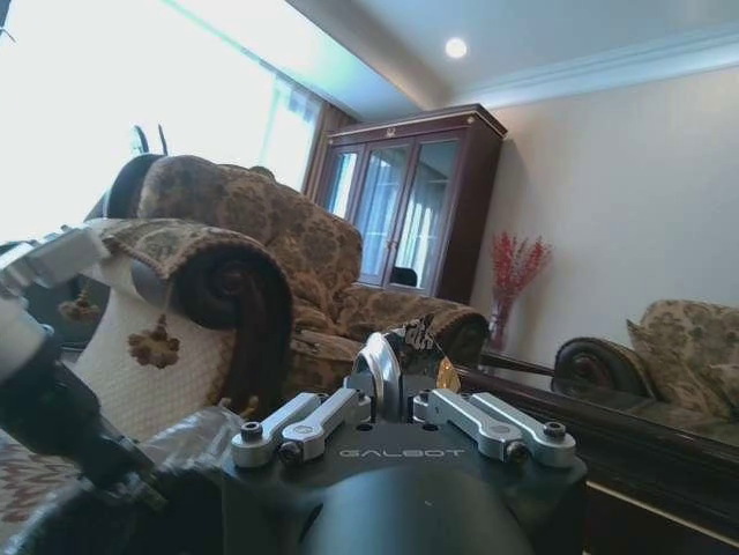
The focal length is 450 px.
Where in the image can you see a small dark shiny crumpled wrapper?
(418, 345)

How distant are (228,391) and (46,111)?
2.697m

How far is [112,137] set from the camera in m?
3.020

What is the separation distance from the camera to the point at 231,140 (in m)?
3.650

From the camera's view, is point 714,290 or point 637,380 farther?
point 714,290

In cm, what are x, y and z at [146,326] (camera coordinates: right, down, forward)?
(-59.3, 12.3, 120.8)

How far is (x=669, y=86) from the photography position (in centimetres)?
271.0

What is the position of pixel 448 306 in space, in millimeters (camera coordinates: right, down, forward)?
(307, 97, 1691)

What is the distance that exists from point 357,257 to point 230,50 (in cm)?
242.6

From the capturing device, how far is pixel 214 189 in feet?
5.254

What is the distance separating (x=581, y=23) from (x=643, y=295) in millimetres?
1702

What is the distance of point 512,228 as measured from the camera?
322.2cm

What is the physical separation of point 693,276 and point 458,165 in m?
1.535

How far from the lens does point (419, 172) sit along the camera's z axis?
11.218 feet

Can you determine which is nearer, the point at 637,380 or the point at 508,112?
the point at 637,380

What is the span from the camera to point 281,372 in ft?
3.708

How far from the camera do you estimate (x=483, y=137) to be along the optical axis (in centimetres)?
321.5

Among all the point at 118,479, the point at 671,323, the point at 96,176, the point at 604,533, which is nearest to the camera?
the point at 118,479
